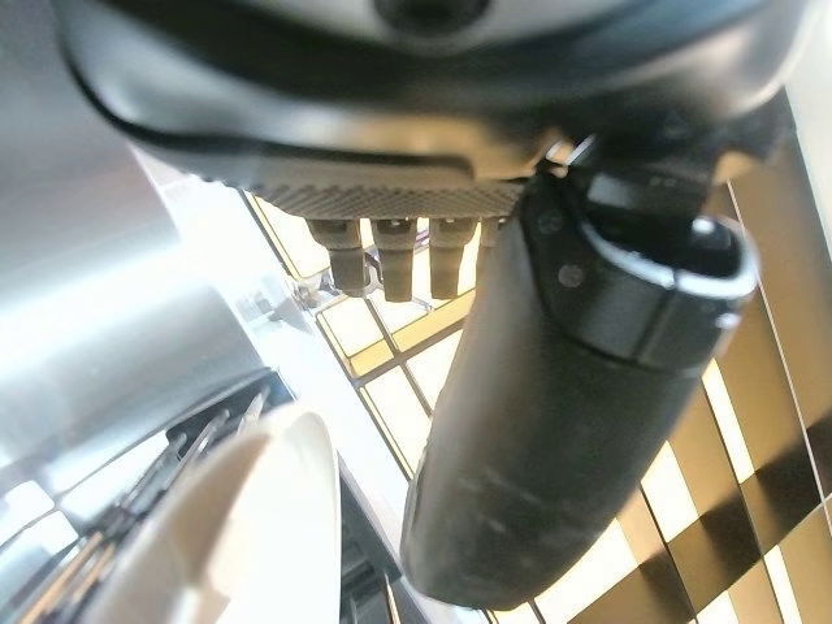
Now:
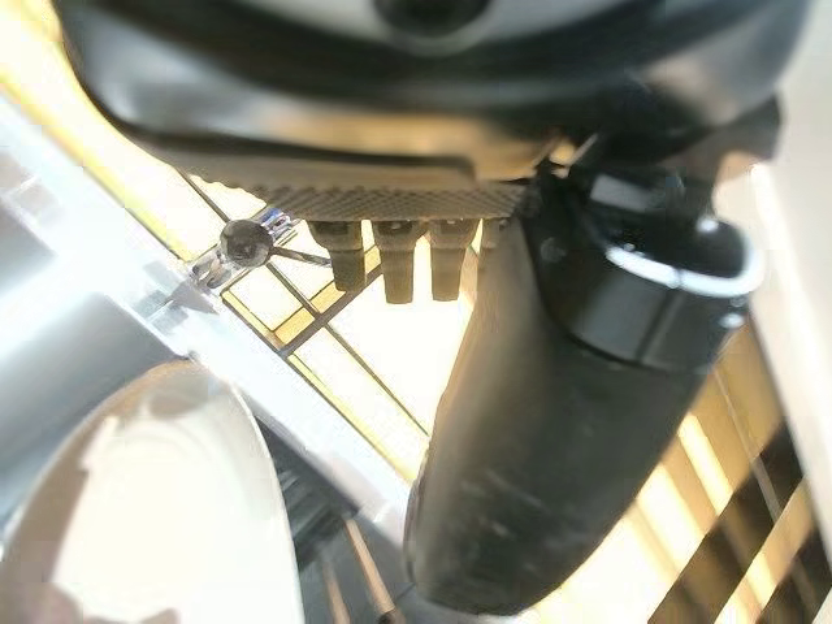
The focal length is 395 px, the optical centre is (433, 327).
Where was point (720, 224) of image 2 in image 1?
on the gripper
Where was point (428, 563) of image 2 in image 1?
on the gripper
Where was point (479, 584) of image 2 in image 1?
on the gripper
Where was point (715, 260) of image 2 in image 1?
on the gripper
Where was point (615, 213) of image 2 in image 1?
on the gripper
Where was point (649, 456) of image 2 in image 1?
on the gripper
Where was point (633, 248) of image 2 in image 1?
on the gripper
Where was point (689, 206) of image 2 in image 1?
on the gripper
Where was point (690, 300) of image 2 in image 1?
on the gripper
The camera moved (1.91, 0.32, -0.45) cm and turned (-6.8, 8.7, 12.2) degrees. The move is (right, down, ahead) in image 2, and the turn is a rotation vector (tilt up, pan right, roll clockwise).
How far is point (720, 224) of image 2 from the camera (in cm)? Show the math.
Match in image 1: it moves with the camera, so can't triangulate
Depth by eye ≈ 5.5 cm
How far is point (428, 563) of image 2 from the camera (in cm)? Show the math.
Match in image 1: it moves with the camera, so can't triangulate
Depth by eye ≈ 8.7 cm
